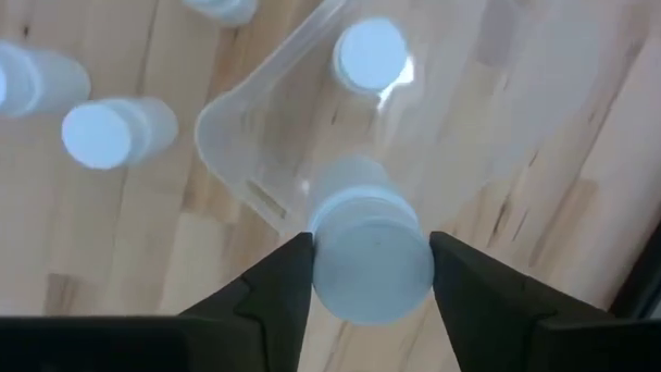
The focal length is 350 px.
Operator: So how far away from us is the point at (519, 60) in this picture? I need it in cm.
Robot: 26.3 cm
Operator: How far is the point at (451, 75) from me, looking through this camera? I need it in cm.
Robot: 26.3 cm
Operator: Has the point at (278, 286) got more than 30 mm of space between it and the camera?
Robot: Yep
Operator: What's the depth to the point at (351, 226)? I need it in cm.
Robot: 9.8 cm
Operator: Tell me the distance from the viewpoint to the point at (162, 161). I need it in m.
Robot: 0.267 m
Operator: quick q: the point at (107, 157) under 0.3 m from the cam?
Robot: Yep
